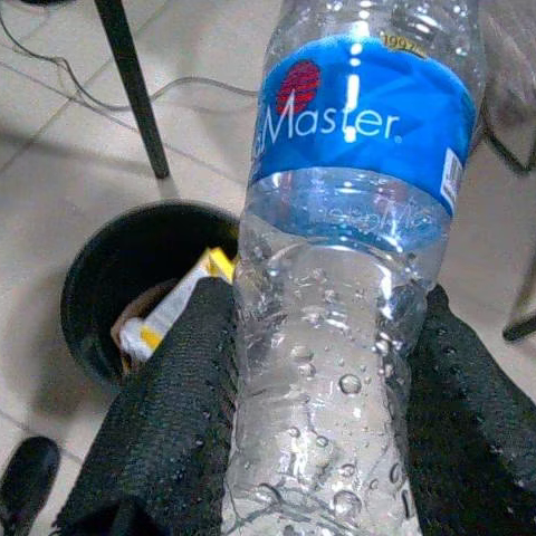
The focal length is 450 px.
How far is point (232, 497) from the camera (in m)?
0.08
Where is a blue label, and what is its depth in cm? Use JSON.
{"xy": [348, 103], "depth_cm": 8.0}
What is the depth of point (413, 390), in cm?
8.1
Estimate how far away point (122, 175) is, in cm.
86.7
